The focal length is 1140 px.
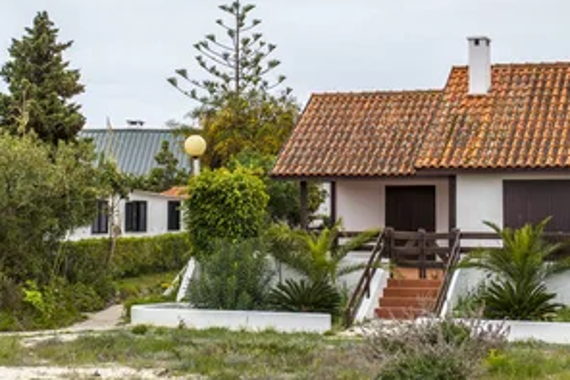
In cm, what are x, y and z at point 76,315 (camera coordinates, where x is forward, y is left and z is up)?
(2721, 489, -292)

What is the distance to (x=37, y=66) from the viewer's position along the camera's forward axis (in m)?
46.0

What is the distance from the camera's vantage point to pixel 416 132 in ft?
97.8

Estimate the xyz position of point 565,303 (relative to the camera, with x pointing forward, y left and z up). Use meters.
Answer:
(23.62, -5.81, -2.36)

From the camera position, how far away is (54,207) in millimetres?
27927

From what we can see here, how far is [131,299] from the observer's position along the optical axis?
94.9 ft

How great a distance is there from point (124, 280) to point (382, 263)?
12.3 m

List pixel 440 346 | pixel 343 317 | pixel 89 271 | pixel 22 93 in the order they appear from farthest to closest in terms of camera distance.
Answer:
pixel 22 93 → pixel 89 271 → pixel 343 317 → pixel 440 346

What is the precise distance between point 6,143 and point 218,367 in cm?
1260

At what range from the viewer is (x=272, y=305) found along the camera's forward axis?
23.6 metres

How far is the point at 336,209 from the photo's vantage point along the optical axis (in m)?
29.9

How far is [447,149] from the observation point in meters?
27.4

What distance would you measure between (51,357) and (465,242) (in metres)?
11.1

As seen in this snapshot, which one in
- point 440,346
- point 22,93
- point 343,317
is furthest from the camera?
point 22,93

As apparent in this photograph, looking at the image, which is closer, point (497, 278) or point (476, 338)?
point (476, 338)

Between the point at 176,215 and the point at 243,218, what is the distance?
20349mm

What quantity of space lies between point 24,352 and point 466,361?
7.98m

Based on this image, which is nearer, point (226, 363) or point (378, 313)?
point (226, 363)

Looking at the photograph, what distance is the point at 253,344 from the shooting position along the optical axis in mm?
19361

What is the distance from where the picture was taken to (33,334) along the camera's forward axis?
23.3 m

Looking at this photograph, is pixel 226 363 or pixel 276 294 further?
pixel 276 294

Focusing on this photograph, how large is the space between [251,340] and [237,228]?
16.8ft

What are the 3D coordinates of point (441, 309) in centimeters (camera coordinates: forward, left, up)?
(2268, -311, -236)
